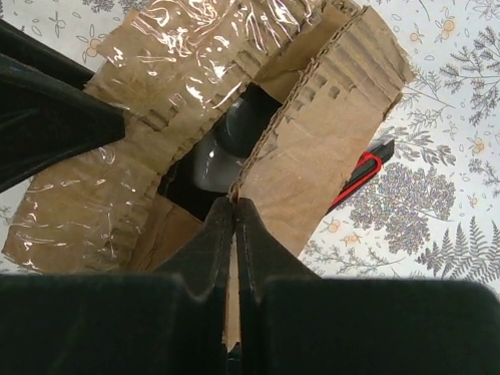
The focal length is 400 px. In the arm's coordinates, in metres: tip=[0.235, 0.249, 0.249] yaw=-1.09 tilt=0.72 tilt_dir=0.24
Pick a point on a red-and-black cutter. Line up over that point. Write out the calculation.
Red-and-black cutter: pixel (370, 164)
Where the gripper would land: (189, 133)
Gap right in the picture ~ 0.184 m
Gap up in the picture ~ -0.034 m
Picture right, in the arm's axes = (cos(yaw), sin(yaw)) = (cos(-1.09), sin(-1.09)) = (0.462, -0.887)
Picture up, in the arm's axes = (-sin(yaw), cos(yaw)) = (0.887, 0.462)
Move = gap right * picture right + gap up * picture up = 0.184 * (0.462, -0.887) + (-0.034) * (0.887, 0.462) = (0.055, -0.179) m
Target = tip + move = (0.235, 0.249) + (0.055, -0.179) = (0.290, 0.070) m
Length of the move = sqrt(0.055**2 + (-0.179)**2) = 0.187 m
Lined up before moving (within 0.02 m)? 0.187 >= 0.02, so no
